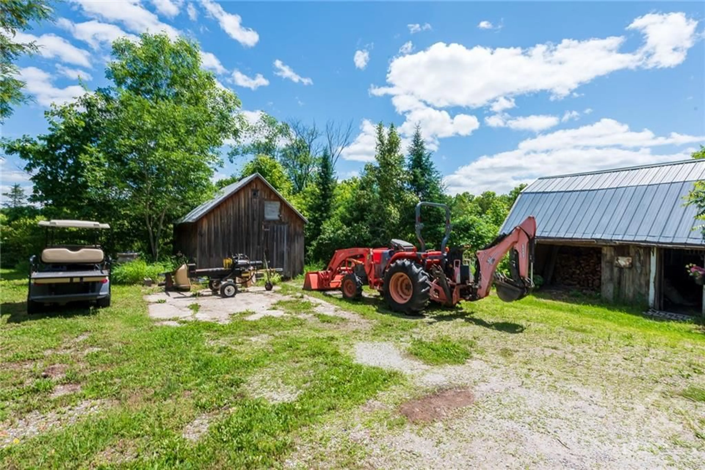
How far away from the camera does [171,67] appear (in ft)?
68.9

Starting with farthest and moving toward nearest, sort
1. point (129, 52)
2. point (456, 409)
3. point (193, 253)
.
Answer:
1. point (129, 52)
2. point (193, 253)
3. point (456, 409)

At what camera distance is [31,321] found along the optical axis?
256 inches

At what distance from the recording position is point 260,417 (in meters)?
3.17

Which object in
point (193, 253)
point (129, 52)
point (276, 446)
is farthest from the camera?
point (129, 52)

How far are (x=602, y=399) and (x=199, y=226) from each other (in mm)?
12654

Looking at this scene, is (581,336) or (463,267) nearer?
(581,336)

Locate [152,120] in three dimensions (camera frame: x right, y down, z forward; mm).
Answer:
(-7742, -4456, 13391)

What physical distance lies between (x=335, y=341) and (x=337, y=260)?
5.04 m

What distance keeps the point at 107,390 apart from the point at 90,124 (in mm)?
17343

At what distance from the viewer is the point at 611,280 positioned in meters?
10.4

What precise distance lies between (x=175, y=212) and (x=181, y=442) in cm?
1397

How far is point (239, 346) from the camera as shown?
209 inches

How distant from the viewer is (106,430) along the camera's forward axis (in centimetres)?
294

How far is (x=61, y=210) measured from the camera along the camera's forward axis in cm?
1561

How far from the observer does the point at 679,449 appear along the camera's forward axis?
2.86 meters

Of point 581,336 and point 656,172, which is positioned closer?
point 581,336

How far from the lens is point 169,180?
44.0ft

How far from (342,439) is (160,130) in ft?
46.8

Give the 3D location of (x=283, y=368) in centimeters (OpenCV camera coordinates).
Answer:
(-88, 171, 441)

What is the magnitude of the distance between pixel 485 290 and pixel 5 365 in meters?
7.75

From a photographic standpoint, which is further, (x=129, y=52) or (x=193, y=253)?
(x=129, y=52)

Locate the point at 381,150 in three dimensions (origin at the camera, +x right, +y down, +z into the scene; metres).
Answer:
(1.28, -3.76, 15.34)
